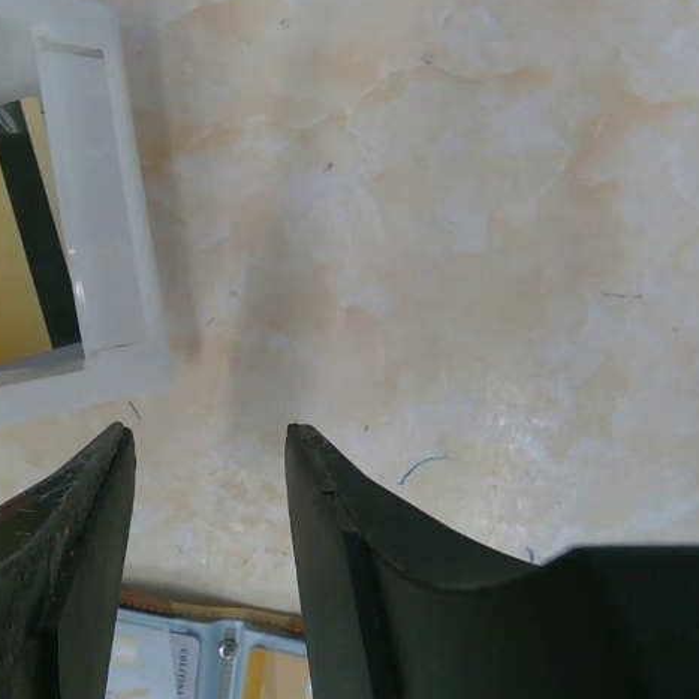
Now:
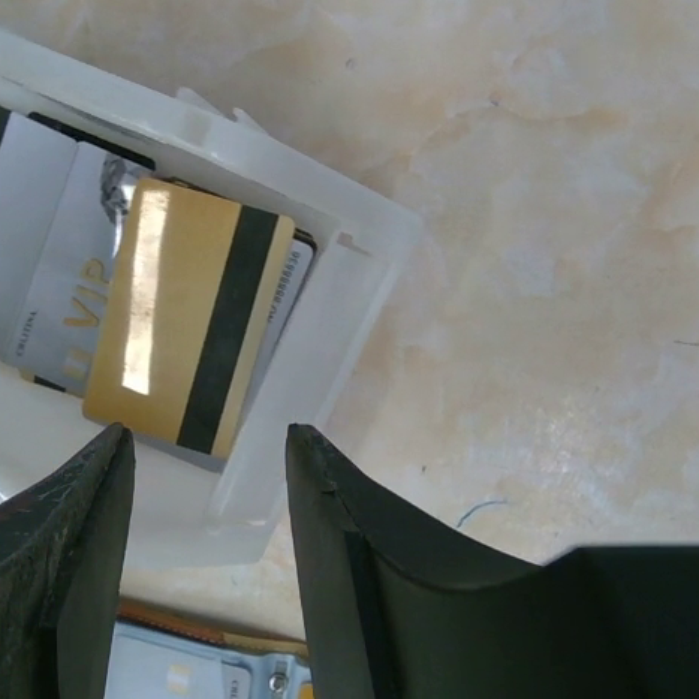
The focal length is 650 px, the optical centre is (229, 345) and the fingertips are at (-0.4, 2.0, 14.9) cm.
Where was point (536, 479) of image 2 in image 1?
[475, 433]
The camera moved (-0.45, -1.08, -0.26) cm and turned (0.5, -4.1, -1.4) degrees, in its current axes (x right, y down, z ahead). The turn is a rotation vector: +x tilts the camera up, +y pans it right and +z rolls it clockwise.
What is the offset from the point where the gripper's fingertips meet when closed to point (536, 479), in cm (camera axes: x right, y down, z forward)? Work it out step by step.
Same point in image 1: (475, 433)
Lens distortion: small
With the camera's turn undone = (475, 433) rotated by (-0.5, 4.1, 1.4) degrees = (528, 448)
Disparity in y = 448 − 479 = -31 px
Pixels from centre = 448 − 345 = 103 px
Depth = (focal length × move down − pixels from centre × move ahead) / disparity = (650 × (-1.08) − 103 × (-0.26)) / (-31) = (-702 − (-26.78)) / (-31) = -675.22 / (-31) = 21.8 cm
Right of the camera = (x − centre x) × depth / focal length = (536 − 229) × 21.8 / 650 = 10.3 cm
Down from the camera = (y − centre y) × depth / focal length = (479 − 345) × 21.8 / 650 = 4.5 cm
From the fingertips = (right, down, depth) − fingertips = (10.3, 4.5, 21.8) − (-0.4, 2.0, 14.9) = (10.7, 2.5, 6.9) cm
Between the fingers? no
